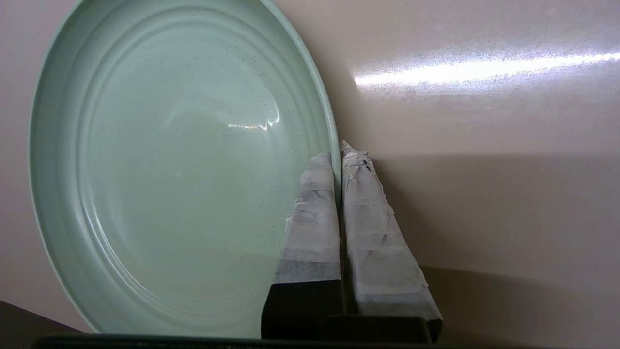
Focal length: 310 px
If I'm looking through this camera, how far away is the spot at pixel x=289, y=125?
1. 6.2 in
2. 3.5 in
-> 1. 6.2 in
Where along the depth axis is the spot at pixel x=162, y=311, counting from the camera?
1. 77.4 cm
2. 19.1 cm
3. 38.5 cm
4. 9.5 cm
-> 2. 19.1 cm
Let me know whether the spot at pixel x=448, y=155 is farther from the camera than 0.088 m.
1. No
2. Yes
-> 2. Yes
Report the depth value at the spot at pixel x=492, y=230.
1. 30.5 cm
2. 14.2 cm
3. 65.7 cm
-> 2. 14.2 cm
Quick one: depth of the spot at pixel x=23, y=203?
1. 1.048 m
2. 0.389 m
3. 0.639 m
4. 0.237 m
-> 4. 0.237 m
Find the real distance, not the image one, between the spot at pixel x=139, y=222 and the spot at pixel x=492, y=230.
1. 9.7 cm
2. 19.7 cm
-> 2. 19.7 cm
